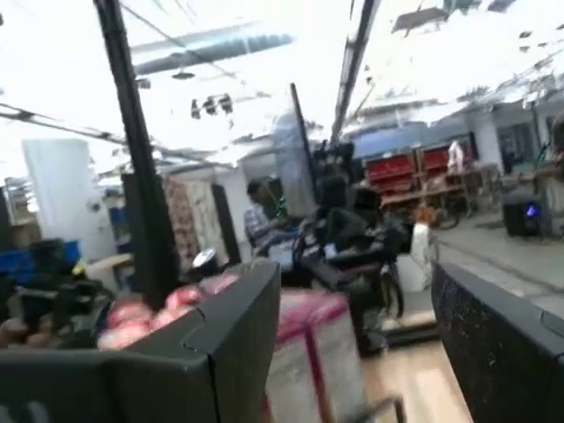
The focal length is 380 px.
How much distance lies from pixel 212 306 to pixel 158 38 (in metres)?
4.547

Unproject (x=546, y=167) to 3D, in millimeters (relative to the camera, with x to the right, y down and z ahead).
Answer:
(3623, -606, 4822)

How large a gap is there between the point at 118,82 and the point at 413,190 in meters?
5.652

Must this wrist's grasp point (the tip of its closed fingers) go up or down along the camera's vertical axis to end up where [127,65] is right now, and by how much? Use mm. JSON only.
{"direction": "up", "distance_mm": 309}

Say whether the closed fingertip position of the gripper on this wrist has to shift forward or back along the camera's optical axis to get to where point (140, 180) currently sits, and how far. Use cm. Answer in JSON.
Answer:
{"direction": "forward", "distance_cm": 71.0}

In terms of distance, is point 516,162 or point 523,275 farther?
point 516,162

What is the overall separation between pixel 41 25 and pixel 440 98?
189.89 inches

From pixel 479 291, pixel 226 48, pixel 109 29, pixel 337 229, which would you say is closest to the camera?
pixel 479 291

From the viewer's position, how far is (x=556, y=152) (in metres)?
4.622

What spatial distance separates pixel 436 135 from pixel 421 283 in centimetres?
274.7

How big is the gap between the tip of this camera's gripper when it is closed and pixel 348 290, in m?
0.706

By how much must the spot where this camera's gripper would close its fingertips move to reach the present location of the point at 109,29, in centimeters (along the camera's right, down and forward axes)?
(-34.9, -36.6, 65.9)

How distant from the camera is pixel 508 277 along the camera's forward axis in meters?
3.618

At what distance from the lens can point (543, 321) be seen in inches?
2.56

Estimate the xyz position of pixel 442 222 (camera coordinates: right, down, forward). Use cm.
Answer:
(265.0, 18.4, 603.2)

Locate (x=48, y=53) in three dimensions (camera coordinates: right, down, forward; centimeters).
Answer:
(-217.7, -148.7, 383.1)

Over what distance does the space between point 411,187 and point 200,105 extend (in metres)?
3.366

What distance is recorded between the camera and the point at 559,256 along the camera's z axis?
3.861 meters

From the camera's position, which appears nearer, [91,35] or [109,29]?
[109,29]

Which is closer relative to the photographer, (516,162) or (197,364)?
(197,364)

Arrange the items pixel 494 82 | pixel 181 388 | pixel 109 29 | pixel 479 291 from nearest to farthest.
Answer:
pixel 181 388 < pixel 479 291 < pixel 109 29 < pixel 494 82

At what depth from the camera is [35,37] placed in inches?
142.85

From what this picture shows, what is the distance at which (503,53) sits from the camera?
4.923 m

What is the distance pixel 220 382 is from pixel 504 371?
5.2 centimetres

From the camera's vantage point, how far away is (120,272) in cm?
339.6

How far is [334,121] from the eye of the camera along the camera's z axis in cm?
575.6

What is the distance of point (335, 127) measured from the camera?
19.276 feet
